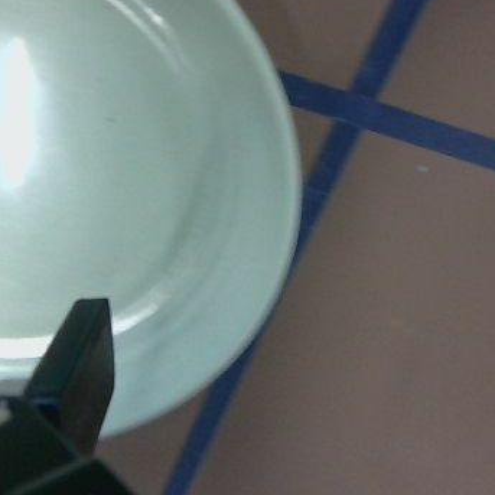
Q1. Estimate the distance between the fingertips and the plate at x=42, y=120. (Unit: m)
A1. roughly 0.099 meters

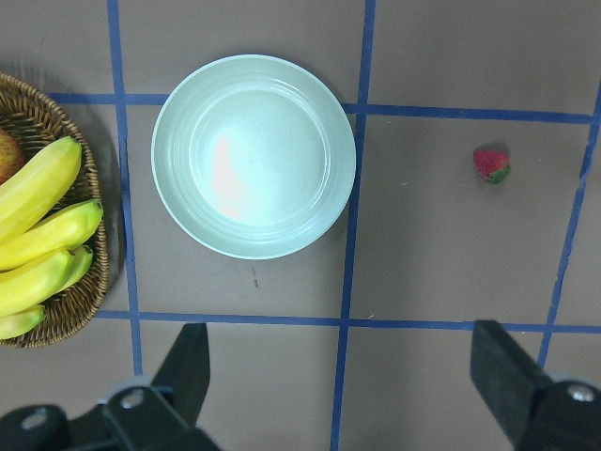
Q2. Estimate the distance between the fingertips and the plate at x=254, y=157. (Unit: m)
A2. roughly 0.309 meters

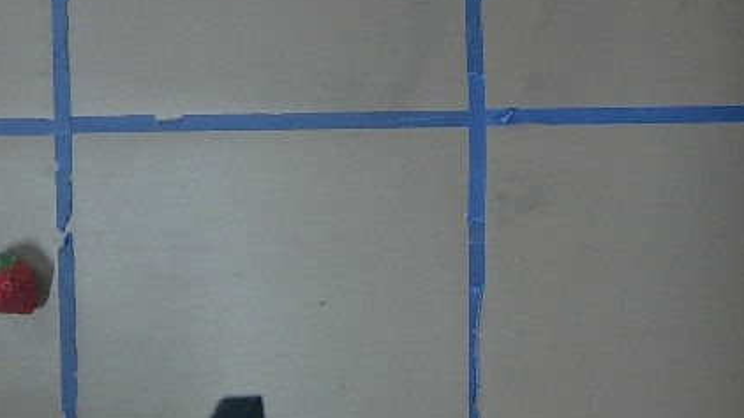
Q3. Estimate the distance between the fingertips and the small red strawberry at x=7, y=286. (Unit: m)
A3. roughly 0.402 meters

